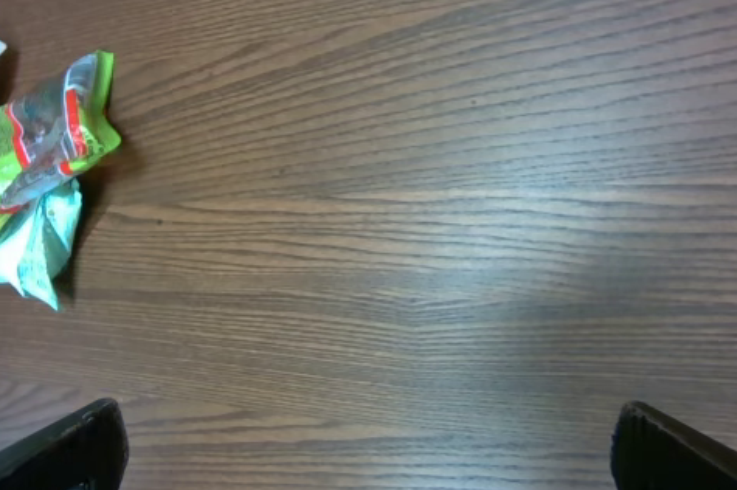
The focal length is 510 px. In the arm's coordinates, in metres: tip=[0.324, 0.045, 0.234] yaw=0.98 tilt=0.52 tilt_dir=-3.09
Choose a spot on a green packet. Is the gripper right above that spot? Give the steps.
Green packet: pixel (45, 137)
Where the gripper would land: (490, 290)
Offset right in the picture ~ -0.347 m
Offset up in the picture ~ 0.113 m
Picture right, in the arm's axes = (cos(yaw), sin(yaw)) = (cos(0.98), sin(0.98)) = (0.557, 0.830)
Picture up, in the arm's axes = (-sin(yaw), cos(yaw)) = (-0.830, 0.557)
Move = offset right * picture right + offset up * picture up = -0.347 * (0.557, 0.830) + 0.113 * (-0.830, 0.557) = (-0.287, -0.225) m
New position = tip + move = (0.324, 0.045) + (-0.287, -0.225) = (0.037, -0.180) m
Distance to move = sqrt((-0.287)**2 + (-0.225)**2) = 0.365 m
Lined up (within 0.02 m)? 0.365 >= 0.02, so no
